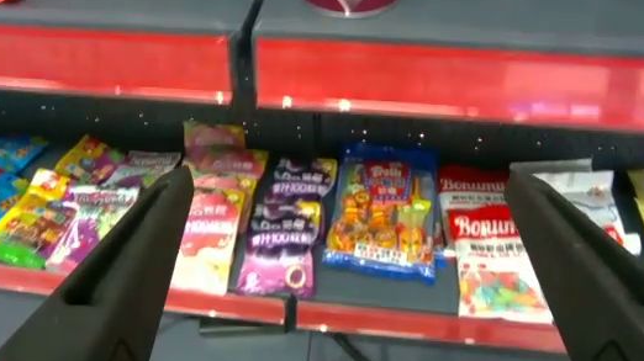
**Question:** What's the z-distance of the spot at pixel (x=24, y=196) from the camera?
**Answer:** 665mm

**Question:** Estimate the distance between the camera and the snack packets at (x=378, y=212).
**Answer:** 597mm

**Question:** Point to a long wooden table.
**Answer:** not found

**Question:** What's the range from the camera to the spot at pixel (x=350, y=165)?
**Answer:** 651mm

